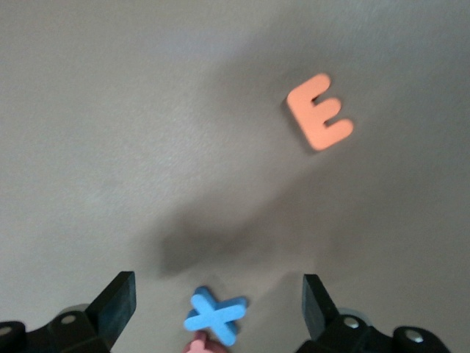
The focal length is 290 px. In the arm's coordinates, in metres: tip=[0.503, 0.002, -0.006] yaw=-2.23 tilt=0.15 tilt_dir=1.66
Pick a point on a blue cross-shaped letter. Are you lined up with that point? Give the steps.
Blue cross-shaped letter: at (211, 314)
Where the gripper would land: (219, 285)
Error right in the image ~ -0.005 m
Error up in the image ~ -0.015 m
Image right, in the arm's axes = (cos(yaw), sin(yaw)) = (cos(-2.23), sin(-2.23)) = (-0.612, -0.790)
Image up, in the arm's axes = (-sin(yaw), cos(yaw)) = (0.790, -0.612)
Move = error right * image right + error up * image up = -0.005 * (-0.612, -0.790) + (-0.015) * (0.790, -0.612) = (-0.009, 0.013) m
Target = tip + move = (0.503, 0.002) + (-0.009, 0.013) = (0.494, 0.015) m
Distance to move = sqrt((-0.009)**2 + 0.013**2) = 0.016 m
Lined up (within 0.02 m)? 0.016 < 0.02, so yes
